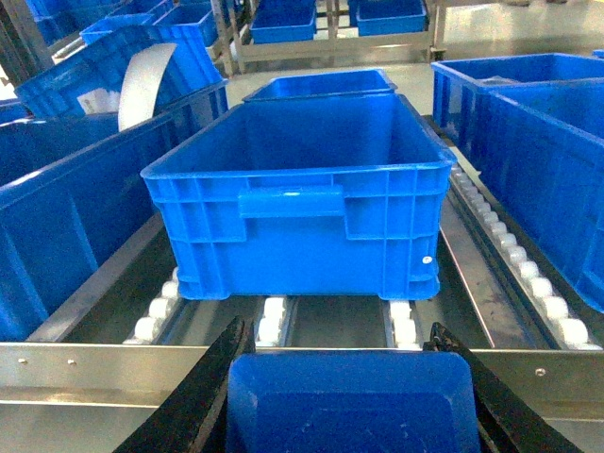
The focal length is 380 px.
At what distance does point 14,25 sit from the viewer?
37.19 inches

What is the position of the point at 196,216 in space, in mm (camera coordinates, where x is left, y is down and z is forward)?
(120, -22, 406)

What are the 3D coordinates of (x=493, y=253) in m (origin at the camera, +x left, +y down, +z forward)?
(-0.278, 0.025, 0.575)

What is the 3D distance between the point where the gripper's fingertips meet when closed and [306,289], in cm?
35.0

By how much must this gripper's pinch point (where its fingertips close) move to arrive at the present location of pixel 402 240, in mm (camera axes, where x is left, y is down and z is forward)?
(-88, -19, 296)

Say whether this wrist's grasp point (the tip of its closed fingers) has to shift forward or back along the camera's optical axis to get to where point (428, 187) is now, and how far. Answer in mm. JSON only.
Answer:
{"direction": "forward", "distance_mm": 263}

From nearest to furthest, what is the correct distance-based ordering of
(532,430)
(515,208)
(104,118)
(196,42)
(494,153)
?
(532,430)
(515,208)
(494,153)
(104,118)
(196,42)

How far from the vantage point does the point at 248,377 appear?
0.068 m

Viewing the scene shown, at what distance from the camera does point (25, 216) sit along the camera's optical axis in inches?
16.16

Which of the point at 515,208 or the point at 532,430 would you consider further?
the point at 515,208

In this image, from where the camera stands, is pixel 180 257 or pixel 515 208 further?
pixel 515 208

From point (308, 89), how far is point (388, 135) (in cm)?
45.9

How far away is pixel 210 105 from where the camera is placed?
1019 millimetres

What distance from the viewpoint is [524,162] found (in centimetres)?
54.8

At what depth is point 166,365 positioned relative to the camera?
1.261 feet

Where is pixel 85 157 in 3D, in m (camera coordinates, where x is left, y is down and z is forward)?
(0.296, -0.106, 0.501)

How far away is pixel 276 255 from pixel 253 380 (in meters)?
0.360

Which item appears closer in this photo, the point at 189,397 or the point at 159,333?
the point at 189,397

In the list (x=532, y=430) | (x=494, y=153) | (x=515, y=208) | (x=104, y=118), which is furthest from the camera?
(x=104, y=118)

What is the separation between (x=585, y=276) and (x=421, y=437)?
444mm

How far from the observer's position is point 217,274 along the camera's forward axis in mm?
439

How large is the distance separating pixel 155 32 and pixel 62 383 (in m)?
0.732

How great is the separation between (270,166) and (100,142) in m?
0.349

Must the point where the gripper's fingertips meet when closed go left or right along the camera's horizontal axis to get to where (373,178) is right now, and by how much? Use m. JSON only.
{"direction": "right", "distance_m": 0.052}

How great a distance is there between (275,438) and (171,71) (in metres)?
0.941

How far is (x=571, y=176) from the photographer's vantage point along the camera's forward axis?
42.6 centimetres

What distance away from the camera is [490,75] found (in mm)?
1047
